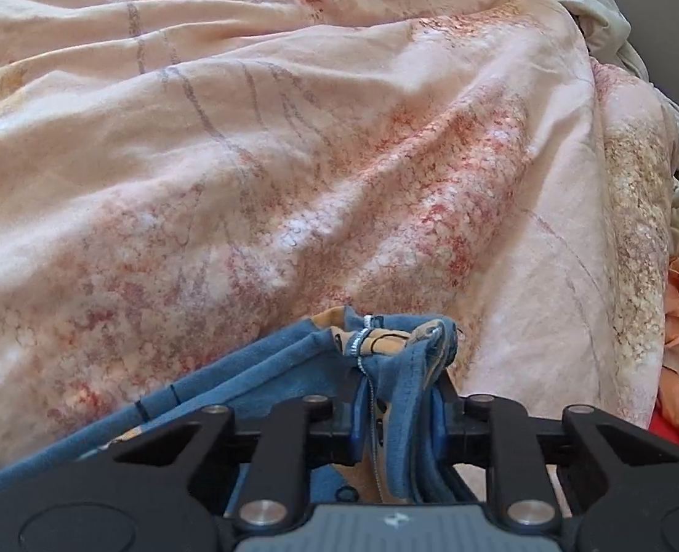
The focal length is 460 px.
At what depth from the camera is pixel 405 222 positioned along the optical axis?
0.712 ft

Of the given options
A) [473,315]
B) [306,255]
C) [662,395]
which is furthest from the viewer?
[662,395]

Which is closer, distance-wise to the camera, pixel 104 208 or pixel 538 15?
pixel 104 208

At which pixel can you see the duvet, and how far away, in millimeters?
(269,119), 203 millimeters

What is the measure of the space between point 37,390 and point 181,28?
0.20 meters

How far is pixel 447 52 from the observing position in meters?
0.29

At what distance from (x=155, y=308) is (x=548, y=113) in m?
0.27

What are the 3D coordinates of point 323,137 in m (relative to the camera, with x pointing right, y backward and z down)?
(-0.009, -0.214, -0.066)

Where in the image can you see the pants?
[393, 353]

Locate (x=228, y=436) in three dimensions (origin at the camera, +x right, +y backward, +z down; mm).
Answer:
(-23, -86, 32)

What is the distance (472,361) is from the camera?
0.21 meters

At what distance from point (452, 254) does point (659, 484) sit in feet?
0.54

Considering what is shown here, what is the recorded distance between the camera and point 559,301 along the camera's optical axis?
21.9cm

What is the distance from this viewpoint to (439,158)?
0.774 feet

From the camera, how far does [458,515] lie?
0.06 metres

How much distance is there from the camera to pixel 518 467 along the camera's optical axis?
6.8 cm

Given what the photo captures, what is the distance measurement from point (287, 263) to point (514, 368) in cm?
11.8

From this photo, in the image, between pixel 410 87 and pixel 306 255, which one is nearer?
pixel 306 255

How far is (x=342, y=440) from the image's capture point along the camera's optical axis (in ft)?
0.31
